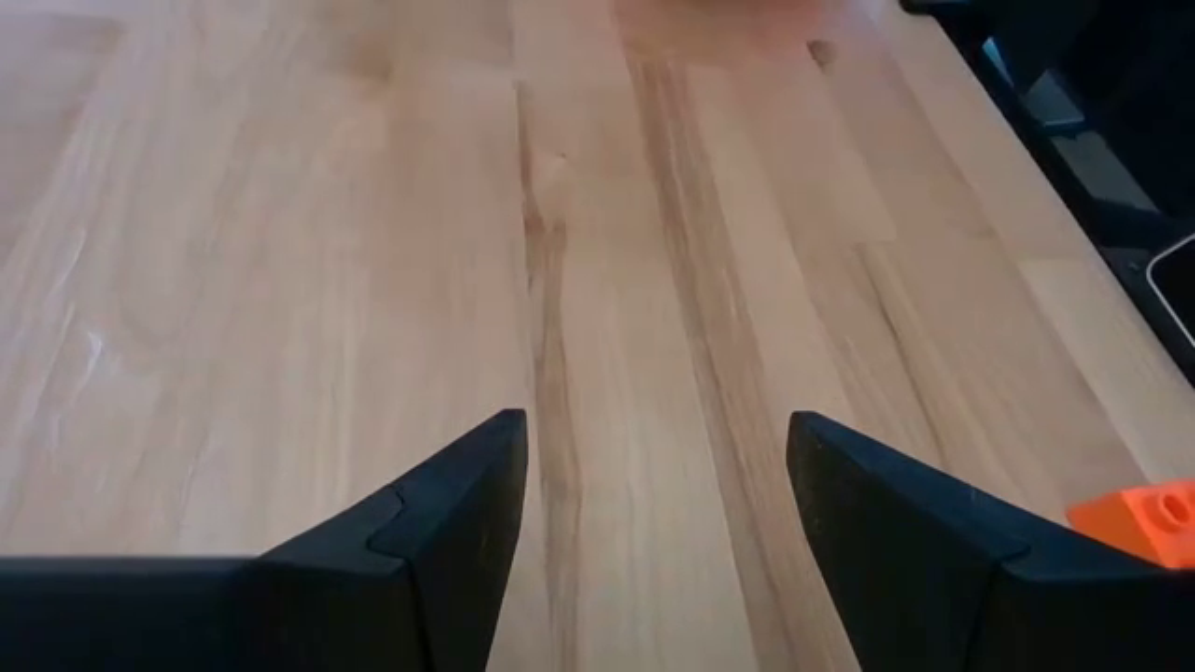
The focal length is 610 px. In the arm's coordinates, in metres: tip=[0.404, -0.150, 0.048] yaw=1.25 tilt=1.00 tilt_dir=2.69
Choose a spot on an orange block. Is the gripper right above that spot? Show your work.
Orange block: at (1139, 519)
Spot straight below the gripper: (605, 537)
Gap right in the image: about 0.137 m
Gap up in the image: about 0.006 m
Image right, in the arm's axes = (cos(yaw), sin(yaw)) = (cos(1.25), sin(1.25)) = (0.315, 0.949)
Image up, in the arm's axes = (-sin(yaw), cos(yaw)) = (-0.949, 0.315)
Move = gap right * image right + gap up * image up = 0.137 * (0.315, 0.949) + 0.006 * (-0.949, 0.315) = (0.037, 0.132) m
Goal = tip + move = (0.404, -0.150) + (0.037, 0.132) = (0.441, -0.018) m
Distance to move = sqrt(0.037^2 + 0.132^2) = 0.137 m
Lined up (within 0.02 m)? 0.137 >= 0.02, so no
